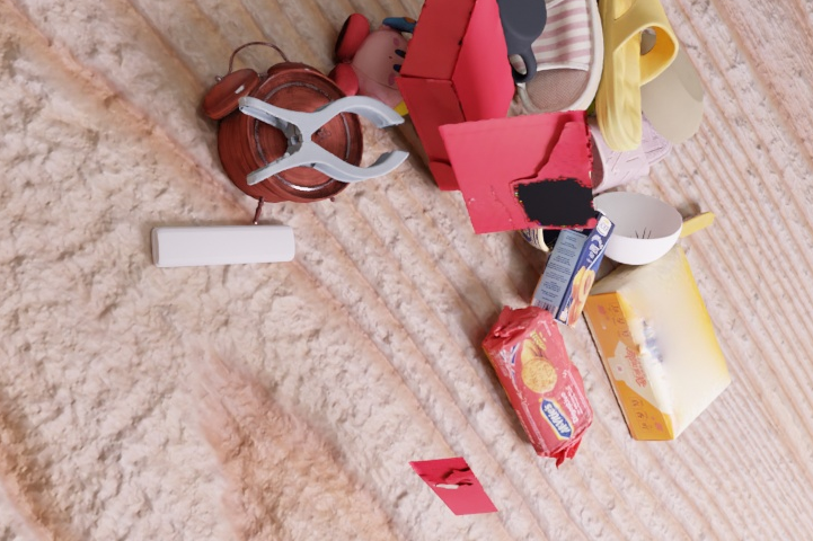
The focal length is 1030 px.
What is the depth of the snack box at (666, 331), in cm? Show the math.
Edge pixels: (622, 266), (686, 429)
Real span ≈ 21.0 cm
Span in pixels = √((686 − 622)² + (429 − 266)²) = 175 px
Distance from the camera = focal length × real span ÷ span in pixels = 1030 × 21.0 ÷ 175 = 123.6 cm
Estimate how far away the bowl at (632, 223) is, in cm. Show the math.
Edge pixels: (595, 209), (676, 209)
Real span ≈ 9.7 cm
Span in pixels = 676 − 595 = 81 px
Distance from the camera = focal length × real span ÷ span in pixels = 1030 × 9.7 ÷ 81 = 123.3 cm
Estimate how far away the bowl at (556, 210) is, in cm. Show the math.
Edge pixels: (515, 193), (592, 193)
Real span ≈ 8.5 cm
Span in pixels = 592 − 515 = 77 px
Distance from the camera = focal length × real span ÷ span in pixels = 1030 × 8.5 ÷ 77 = 113.7 cm
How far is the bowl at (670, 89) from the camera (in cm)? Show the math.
Edge pixels: (696, 68), (648, 124)
Real span ≈ 9.4 cm
Span in pixels = √((696 − 648)² + (124 − 68)²) = 74 px
Distance from the camera = focal length × real span ÷ span in pixels = 1030 × 9.4 ÷ 74 = 130.8 cm
